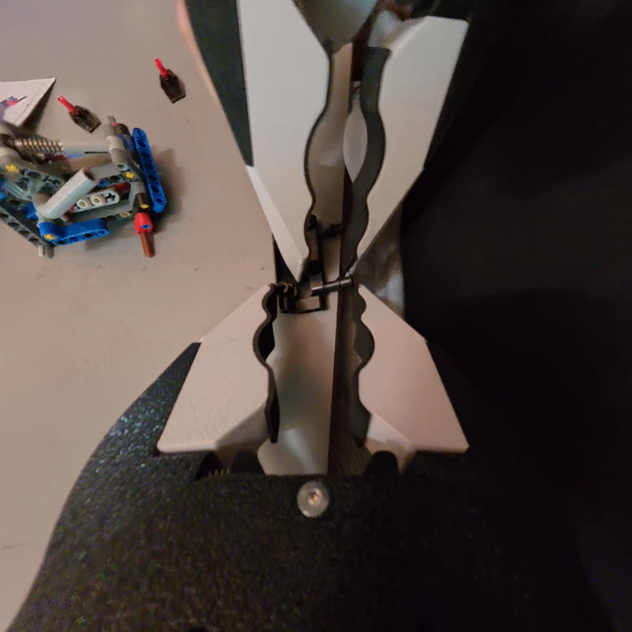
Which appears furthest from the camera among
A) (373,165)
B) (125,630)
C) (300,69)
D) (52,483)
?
(52,483)

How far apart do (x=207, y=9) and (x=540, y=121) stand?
0.12m

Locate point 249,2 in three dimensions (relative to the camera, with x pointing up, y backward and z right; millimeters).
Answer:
(81, -69, -17)

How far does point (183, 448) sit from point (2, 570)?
184mm

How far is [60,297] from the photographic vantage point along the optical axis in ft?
0.57

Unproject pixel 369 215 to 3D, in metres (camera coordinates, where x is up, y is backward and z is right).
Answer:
(0.045, -0.118, 0.024)

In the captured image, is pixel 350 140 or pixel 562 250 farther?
pixel 350 140

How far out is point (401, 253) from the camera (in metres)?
0.15

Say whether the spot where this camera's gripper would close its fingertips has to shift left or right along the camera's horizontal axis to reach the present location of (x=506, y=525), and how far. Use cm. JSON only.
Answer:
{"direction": "right", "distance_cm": 3.6}

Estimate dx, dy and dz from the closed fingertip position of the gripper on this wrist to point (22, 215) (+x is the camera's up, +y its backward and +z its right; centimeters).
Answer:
(4.6, -0.7, -17.6)

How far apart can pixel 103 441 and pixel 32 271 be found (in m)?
0.20

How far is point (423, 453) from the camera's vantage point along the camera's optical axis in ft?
0.20

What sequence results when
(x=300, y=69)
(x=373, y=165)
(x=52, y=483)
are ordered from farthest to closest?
(x=52, y=483) → (x=373, y=165) → (x=300, y=69)

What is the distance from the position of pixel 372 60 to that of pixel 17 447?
0.26 meters

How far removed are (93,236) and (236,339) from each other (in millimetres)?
149

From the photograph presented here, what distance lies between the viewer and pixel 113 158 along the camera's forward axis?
5.63 inches

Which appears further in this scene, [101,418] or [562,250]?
[101,418]

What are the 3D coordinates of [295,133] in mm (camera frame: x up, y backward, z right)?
(62, -91, -7)

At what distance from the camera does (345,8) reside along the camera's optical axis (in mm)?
89

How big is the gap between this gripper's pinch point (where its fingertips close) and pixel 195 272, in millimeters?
76

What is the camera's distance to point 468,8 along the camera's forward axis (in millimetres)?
79

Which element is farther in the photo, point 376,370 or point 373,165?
point 373,165

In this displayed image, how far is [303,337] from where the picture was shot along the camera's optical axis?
14.5 centimetres

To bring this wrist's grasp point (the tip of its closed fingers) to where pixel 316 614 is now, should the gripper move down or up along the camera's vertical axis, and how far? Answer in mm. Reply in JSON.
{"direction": "down", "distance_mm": 57}

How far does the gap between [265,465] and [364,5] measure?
19.0 centimetres

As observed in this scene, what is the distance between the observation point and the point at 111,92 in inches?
8.31

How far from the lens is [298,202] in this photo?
0.11 metres
